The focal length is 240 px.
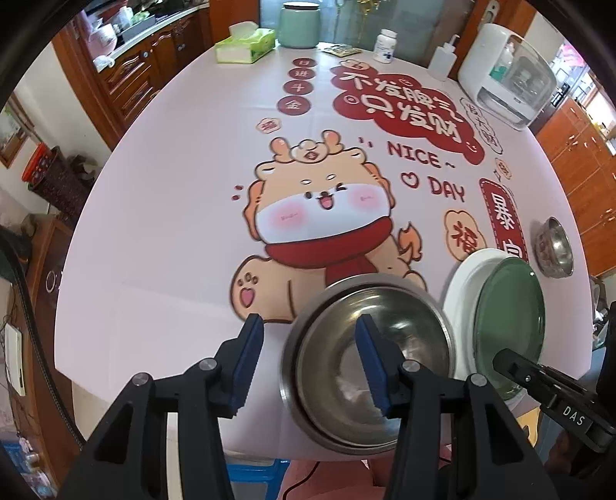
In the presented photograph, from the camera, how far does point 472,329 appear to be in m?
0.194

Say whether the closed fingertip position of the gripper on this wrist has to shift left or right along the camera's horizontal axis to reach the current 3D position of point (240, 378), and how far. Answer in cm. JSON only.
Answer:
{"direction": "left", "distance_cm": 2.4}

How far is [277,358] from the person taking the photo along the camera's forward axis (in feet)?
0.679

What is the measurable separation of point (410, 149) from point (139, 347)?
1.472 ft

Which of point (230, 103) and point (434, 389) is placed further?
point (230, 103)

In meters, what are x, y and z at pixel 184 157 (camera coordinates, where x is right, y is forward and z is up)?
(-0.170, 0.276, 0.146)

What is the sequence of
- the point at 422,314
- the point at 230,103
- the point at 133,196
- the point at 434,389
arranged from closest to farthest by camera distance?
the point at 434,389 → the point at 422,314 → the point at 133,196 → the point at 230,103

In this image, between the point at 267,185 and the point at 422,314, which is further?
the point at 267,185

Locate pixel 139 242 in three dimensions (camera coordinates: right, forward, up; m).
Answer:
(-0.200, 0.231, 0.022)

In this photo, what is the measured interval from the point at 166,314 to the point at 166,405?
0.176 meters

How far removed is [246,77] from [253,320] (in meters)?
0.478

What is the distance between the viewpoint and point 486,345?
186 mm

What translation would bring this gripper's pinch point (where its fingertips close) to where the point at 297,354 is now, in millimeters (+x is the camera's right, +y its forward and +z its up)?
(-6, 26, -30)

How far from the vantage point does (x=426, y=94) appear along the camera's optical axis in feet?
1.305

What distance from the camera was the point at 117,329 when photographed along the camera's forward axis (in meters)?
0.196

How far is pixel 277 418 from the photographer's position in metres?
0.187

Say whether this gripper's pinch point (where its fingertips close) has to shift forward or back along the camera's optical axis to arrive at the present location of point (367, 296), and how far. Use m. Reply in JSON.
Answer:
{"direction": "forward", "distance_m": 0.044}

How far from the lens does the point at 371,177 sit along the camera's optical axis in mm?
284

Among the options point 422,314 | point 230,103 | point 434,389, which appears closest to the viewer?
point 434,389

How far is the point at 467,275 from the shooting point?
0.231 metres

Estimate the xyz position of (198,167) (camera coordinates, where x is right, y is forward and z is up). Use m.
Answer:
(-0.143, 0.271, 0.123)

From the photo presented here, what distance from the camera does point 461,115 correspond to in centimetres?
38.8

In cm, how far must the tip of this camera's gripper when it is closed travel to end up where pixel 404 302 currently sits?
8.8

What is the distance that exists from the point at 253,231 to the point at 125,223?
179mm

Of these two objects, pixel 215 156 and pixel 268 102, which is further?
pixel 268 102

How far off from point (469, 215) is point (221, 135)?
37.9 centimetres

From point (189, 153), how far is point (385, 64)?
545mm
